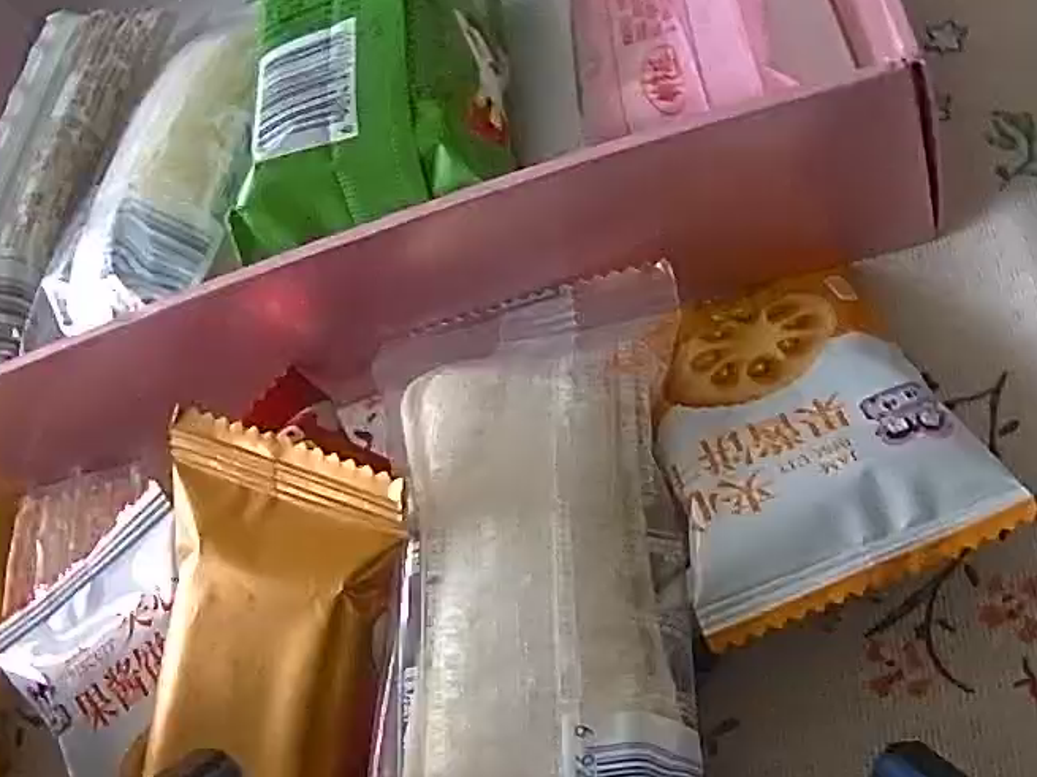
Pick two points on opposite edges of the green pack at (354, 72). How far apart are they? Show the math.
Real size ≈ 4.8 cm
Opposite edges: (255, 76), (509, 67)
Apparent size = √((509 - 255)² + (76 - 67)²) = 254 px
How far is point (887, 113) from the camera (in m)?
0.169
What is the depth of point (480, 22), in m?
0.218
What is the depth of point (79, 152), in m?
0.261
